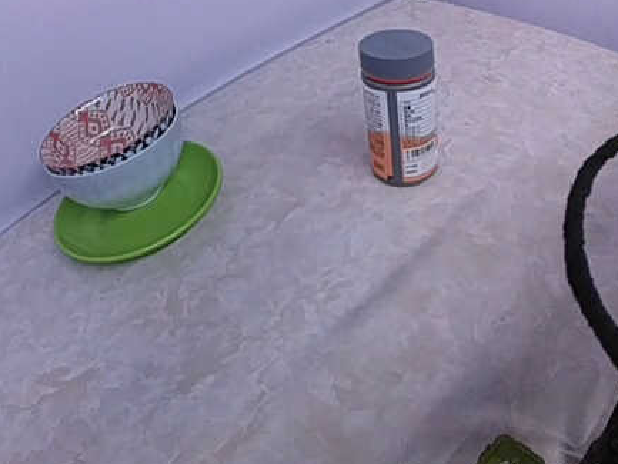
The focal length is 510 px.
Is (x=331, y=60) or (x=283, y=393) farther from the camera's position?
(x=331, y=60)

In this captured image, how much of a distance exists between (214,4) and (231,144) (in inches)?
7.65

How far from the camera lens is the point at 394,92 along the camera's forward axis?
0.324 metres

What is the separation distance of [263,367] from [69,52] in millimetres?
360

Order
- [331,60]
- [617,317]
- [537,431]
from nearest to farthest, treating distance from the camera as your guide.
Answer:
[537,431] < [617,317] < [331,60]

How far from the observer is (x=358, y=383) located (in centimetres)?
26.9

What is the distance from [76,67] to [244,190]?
22.1cm

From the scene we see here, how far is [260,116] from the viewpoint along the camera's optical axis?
491 millimetres

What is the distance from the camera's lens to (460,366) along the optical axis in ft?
0.876

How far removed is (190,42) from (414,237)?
353mm

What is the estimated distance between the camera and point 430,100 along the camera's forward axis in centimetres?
33.5

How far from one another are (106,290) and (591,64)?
1.797 feet

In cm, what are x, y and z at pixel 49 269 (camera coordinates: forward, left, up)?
(37.7, 21.4, -2.8)

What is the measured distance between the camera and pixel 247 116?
0.495 m

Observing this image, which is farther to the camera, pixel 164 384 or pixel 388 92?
pixel 388 92

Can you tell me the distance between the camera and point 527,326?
10.95 inches

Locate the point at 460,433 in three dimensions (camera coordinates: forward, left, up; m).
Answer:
(0.238, -0.080, -0.102)

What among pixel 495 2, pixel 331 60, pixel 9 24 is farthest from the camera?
pixel 495 2

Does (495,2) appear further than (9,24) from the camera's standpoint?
Yes

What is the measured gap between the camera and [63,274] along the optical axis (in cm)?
36.9

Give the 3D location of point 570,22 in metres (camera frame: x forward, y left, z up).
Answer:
(0.610, -0.372, 0.300)

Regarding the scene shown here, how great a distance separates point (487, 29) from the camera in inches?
22.92

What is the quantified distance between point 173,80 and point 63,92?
5.16 inches
